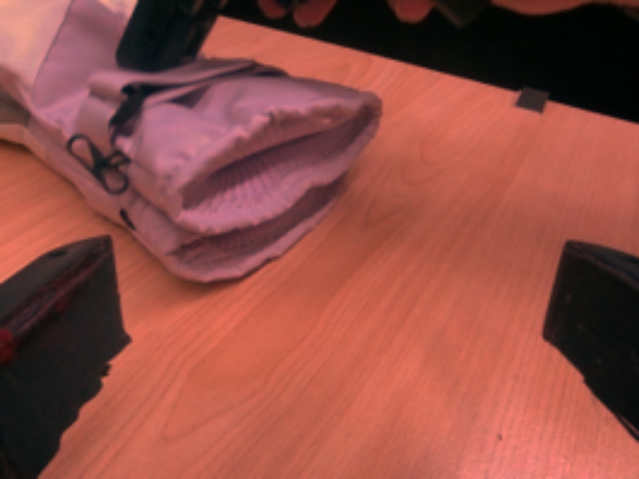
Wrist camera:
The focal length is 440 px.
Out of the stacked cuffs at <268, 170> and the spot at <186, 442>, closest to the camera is the spot at <186, 442>.
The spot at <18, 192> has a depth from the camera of 202 millimetres.
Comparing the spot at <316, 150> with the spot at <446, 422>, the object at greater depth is the spot at <316, 150>.
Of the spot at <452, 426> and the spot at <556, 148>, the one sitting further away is the spot at <556, 148>.
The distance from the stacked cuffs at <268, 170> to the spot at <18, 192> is 132 millimetres.
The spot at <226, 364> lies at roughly 143 millimetres from the camera.
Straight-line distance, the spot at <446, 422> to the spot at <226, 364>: 72 millimetres.
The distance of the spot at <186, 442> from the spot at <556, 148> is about 289 millimetres.
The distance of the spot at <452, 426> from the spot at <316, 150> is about 116 millimetres.
